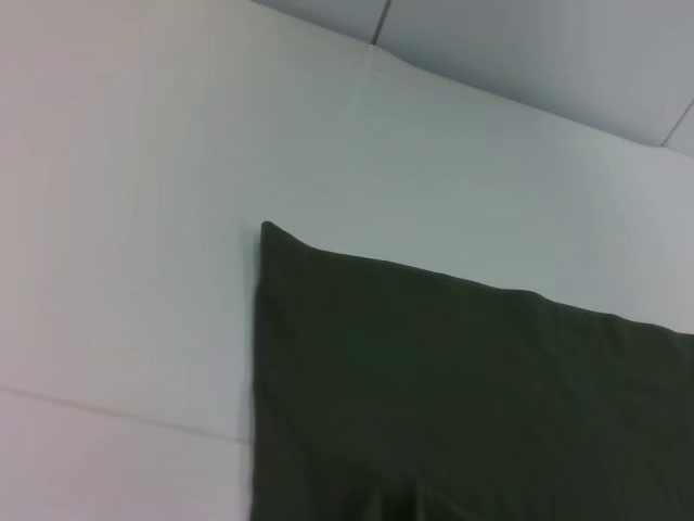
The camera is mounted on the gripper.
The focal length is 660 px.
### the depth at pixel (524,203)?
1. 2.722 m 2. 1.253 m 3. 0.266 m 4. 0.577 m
4

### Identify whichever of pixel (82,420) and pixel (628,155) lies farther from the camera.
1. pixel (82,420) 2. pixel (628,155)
2

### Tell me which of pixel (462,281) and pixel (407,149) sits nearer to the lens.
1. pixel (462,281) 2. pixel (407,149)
1

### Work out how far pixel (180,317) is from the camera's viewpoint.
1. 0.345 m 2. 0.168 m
1

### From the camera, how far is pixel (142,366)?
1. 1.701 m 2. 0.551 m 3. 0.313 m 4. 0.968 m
3

